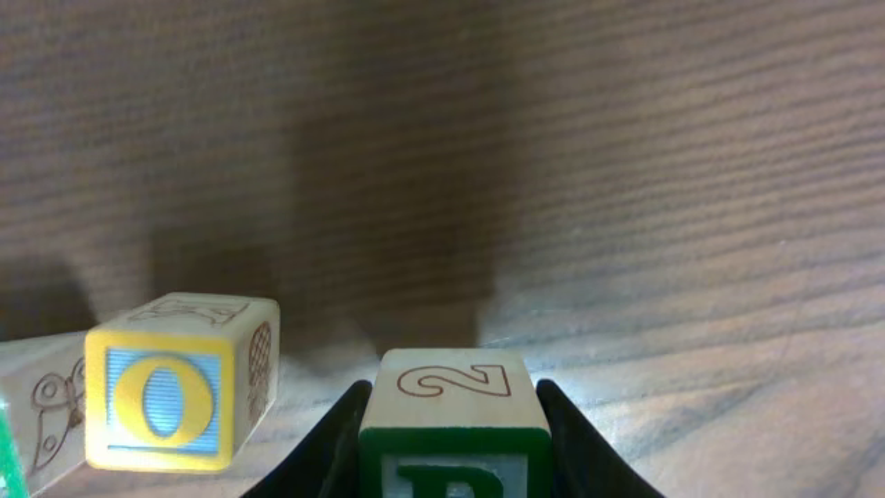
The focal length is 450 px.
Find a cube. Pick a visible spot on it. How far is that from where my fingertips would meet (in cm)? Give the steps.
Where the fingertips would meet: at (441, 408), depth ≈ 9.5 cm
Cube: at (452, 429), depth ≈ 6.8 cm
Forward = object depth - fingertip depth = 6.8 - 9.5 = -2.7 cm
Right of the fingertips ≈ 0.2 cm
Down from the fingertips ≈ -0.6 cm
Straight-line distance = √(forward² + right² + down²) = √((-2.7)² + 0.2² + (-0.6)²) = 2.8 cm
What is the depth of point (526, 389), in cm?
8.1
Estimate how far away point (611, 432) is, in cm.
13.0
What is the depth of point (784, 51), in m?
0.117
